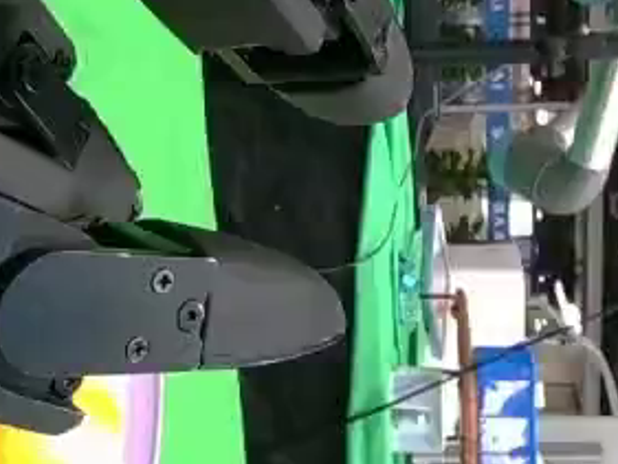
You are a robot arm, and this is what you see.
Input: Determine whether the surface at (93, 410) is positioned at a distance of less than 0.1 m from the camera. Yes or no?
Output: no
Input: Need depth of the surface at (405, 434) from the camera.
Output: about 1.059 m
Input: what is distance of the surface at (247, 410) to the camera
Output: about 1.030 m
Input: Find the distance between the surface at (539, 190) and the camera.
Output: about 1.639 m
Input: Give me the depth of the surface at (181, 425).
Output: about 0.509 m
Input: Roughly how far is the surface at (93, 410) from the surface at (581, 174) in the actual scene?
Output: about 1.429 m
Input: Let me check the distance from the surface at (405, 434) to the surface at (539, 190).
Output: about 0.731 m
